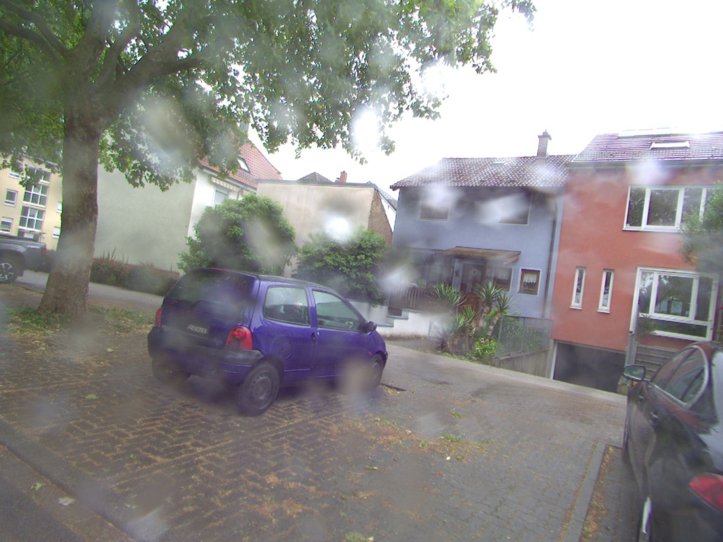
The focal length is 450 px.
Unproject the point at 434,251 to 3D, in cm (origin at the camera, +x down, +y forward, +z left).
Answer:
(-77, 1867, -310)

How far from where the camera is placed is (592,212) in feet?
50.7

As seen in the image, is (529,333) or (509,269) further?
(509,269)

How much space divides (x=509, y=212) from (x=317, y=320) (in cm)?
1788

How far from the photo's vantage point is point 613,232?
49.2 ft

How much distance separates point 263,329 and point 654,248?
47.1 ft

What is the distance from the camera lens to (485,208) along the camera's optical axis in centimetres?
1761

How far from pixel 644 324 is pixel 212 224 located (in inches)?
633

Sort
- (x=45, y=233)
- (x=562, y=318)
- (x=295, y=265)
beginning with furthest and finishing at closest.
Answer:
(x=45, y=233)
(x=295, y=265)
(x=562, y=318)

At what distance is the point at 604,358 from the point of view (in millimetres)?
14941

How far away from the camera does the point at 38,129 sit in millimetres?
16980

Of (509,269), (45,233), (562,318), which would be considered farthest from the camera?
(45,233)

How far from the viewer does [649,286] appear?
557 inches

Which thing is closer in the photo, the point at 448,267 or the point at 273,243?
the point at 448,267

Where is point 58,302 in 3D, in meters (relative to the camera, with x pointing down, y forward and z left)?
(0.54, 8.06, 5.30)

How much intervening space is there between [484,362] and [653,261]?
769cm

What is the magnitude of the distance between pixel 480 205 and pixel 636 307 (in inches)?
262

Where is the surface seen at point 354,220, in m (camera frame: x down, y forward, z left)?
(-2.35, 21.73, 0.34)

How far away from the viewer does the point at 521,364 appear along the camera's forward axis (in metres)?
11.8

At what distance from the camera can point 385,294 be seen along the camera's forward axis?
1955 cm

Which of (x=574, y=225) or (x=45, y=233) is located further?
(x=45, y=233)

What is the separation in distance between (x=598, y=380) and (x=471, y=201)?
7.93 metres

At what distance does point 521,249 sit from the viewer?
1664cm
